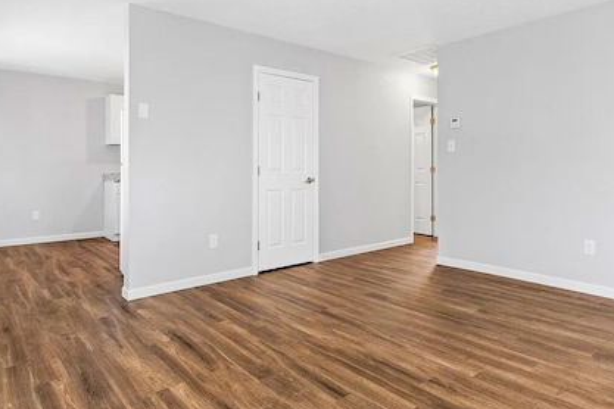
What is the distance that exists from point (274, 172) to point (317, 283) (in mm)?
1190

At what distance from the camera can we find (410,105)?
5736mm

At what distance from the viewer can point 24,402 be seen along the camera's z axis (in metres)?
1.98

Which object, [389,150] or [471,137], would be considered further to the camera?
[389,150]

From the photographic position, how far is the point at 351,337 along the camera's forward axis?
2737 mm

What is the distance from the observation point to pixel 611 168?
344 centimetres

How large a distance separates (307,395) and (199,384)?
0.53 m

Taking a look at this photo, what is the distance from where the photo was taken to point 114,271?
4397 mm

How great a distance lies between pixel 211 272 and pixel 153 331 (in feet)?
3.80

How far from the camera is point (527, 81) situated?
12.7 feet

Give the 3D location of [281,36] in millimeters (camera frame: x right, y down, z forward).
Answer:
(-258, -1720, 4171)

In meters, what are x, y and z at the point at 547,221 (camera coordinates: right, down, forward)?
(2.12, 0.13, 3.85)

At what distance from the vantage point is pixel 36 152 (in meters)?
5.82

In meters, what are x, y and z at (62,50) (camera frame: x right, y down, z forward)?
(-2.78, -1.76, 4.63)

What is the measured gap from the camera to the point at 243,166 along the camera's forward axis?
4.11 metres

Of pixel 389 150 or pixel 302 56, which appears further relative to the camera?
pixel 389 150

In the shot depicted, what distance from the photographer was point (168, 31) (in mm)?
3505

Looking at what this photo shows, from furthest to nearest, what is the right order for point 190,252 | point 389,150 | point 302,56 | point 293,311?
point 389,150, point 302,56, point 190,252, point 293,311

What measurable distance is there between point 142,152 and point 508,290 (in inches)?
129

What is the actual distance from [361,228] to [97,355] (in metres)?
3.40

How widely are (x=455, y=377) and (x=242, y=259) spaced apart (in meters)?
2.40

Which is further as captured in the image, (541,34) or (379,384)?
(541,34)

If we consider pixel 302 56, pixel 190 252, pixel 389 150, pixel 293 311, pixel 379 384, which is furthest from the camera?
pixel 389 150
